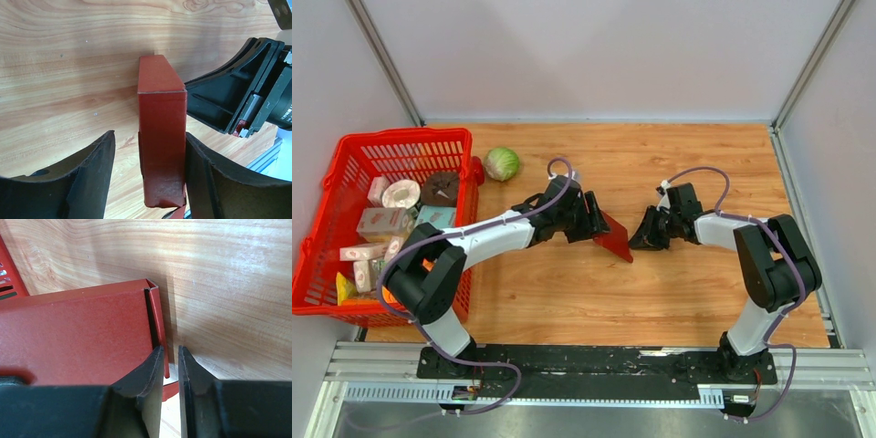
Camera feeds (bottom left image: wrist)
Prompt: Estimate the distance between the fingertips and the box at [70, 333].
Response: approx. 6.5 cm

